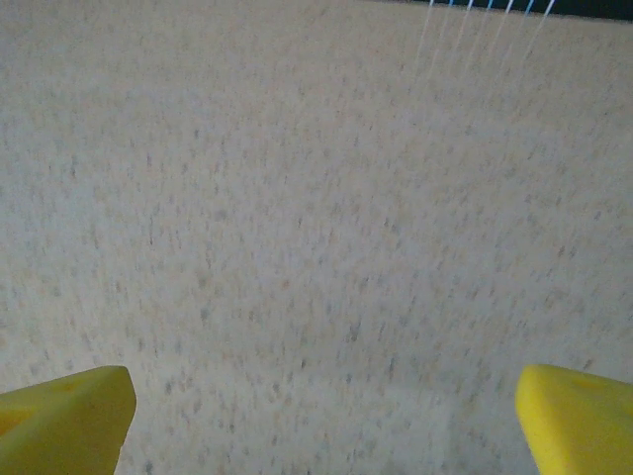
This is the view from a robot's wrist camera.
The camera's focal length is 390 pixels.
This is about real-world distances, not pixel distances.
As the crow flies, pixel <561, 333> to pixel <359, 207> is 12.4 cm.
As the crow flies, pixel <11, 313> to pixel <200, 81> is 20.1 cm.
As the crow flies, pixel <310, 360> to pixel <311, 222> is 8.0 cm.
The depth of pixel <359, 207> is 23.1 cm.
